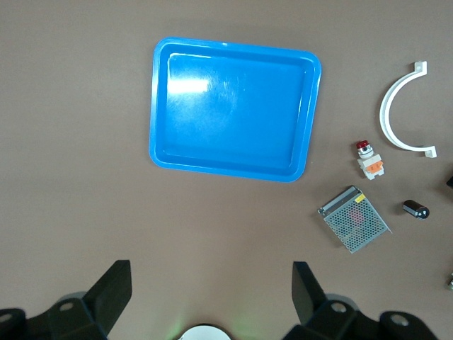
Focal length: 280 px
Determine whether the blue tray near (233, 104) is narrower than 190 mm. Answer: No
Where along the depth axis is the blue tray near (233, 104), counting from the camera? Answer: Depth: 583 mm.
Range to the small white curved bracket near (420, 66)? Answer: It's roughly 536 mm from the lens.
